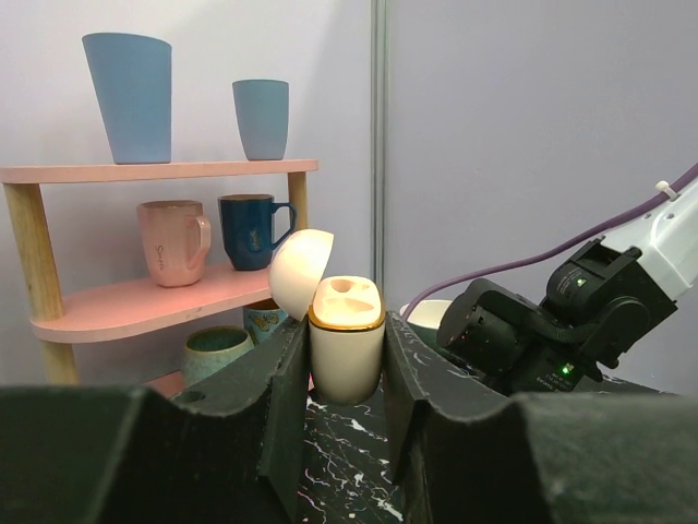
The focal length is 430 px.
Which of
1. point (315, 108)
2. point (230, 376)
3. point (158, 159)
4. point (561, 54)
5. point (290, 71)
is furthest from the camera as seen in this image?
point (315, 108)

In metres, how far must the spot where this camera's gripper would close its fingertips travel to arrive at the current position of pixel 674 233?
0.29

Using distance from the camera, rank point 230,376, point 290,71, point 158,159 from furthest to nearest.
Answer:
point 290,71 > point 158,159 > point 230,376

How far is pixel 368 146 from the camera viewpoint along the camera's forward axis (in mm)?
1026

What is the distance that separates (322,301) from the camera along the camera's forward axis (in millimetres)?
124

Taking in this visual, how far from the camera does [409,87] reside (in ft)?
3.14

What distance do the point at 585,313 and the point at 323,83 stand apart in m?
0.75

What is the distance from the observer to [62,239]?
1.984 ft

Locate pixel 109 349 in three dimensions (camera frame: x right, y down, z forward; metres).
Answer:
(-0.379, 0.132, 0.664)

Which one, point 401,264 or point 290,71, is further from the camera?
point 401,264

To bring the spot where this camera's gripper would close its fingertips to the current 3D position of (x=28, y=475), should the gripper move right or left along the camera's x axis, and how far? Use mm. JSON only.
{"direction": "left", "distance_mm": 21}

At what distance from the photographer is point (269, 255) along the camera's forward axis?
2.219ft

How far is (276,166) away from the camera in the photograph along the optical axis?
577mm

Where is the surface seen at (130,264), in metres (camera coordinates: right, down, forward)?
(-0.353, -0.002, 0.678)

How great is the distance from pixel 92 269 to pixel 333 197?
51.3 centimetres

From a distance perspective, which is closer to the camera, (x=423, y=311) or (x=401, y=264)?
(x=423, y=311)

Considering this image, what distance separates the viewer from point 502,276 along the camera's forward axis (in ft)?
2.90

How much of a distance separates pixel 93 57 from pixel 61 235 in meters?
0.28

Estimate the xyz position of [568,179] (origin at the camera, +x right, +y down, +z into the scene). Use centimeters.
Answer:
(39.7, -15.7, 76.7)

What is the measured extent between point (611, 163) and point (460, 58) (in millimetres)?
362

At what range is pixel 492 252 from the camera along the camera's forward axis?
89.2 cm

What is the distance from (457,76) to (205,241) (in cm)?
63.5

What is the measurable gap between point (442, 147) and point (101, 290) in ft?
2.32

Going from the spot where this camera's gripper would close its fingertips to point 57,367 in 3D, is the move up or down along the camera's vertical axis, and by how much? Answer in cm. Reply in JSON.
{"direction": "down", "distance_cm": 9.5}

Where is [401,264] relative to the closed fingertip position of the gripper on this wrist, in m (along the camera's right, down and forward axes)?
(0.130, -0.023, 0.915)

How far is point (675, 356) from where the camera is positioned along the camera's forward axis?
71.0 cm

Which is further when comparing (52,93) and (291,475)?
(52,93)
